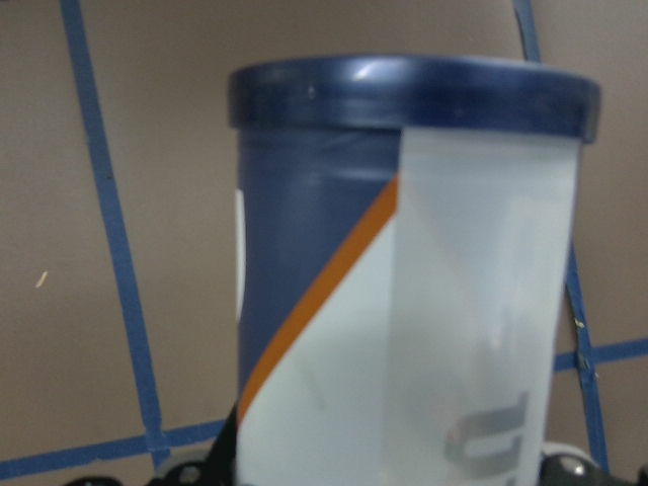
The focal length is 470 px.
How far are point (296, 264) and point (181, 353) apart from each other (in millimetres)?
179

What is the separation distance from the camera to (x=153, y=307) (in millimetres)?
247

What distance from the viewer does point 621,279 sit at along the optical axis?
27.1 centimetres

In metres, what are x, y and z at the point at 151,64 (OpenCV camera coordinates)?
(-0.091, -0.094, 0.244)

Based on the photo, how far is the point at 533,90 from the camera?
0.087 meters

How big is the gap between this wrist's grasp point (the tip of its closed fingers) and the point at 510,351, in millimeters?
59

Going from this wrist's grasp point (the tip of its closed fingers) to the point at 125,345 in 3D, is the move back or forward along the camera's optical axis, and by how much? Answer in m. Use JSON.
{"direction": "forward", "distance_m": 0.086}

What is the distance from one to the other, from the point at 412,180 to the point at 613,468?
28.0cm

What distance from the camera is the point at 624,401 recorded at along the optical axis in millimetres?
273

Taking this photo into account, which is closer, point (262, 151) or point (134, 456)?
point (262, 151)

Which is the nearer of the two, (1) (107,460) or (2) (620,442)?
(1) (107,460)

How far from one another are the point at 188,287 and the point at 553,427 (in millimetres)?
220

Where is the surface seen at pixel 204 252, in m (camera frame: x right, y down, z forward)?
(-0.064, 0.004, 0.249)

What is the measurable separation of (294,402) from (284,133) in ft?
0.182

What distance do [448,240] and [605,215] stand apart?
22.4cm

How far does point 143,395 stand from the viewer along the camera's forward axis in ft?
0.814

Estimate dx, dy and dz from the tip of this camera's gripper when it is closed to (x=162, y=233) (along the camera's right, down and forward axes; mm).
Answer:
(-98, -64, 86)

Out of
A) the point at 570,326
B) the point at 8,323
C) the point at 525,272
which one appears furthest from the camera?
the point at 570,326

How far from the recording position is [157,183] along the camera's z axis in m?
0.246

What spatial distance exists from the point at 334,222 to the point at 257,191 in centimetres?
1.9

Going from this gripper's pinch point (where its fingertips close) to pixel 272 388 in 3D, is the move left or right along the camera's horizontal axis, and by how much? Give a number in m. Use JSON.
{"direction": "left", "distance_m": 0.024}

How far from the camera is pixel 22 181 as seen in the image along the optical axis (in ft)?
0.788

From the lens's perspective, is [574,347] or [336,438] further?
[574,347]

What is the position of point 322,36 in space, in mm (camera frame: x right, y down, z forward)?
(-1, -111, 252)

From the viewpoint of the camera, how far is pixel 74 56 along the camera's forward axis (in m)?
0.241

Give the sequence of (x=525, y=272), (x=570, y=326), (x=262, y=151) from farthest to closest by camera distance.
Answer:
(x=570, y=326), (x=525, y=272), (x=262, y=151)

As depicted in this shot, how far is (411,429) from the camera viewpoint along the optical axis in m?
0.099
